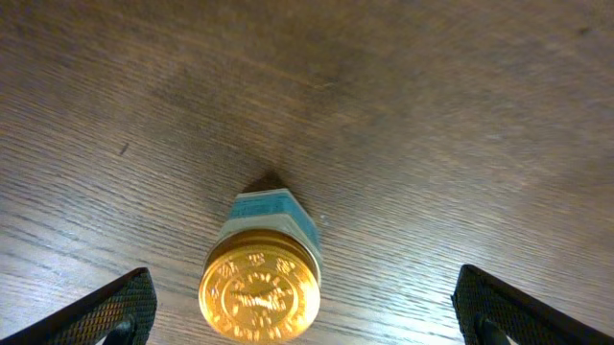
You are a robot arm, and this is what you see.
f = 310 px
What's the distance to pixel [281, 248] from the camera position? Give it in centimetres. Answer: 9.7 cm
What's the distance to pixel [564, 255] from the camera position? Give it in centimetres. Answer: 16.1 cm
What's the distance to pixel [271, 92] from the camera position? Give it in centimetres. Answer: 13.2 cm
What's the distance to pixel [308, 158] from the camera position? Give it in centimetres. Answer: 14.1 cm
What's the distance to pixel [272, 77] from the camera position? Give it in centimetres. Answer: 13.1 cm
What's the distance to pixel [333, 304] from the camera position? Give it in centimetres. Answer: 16.1 cm
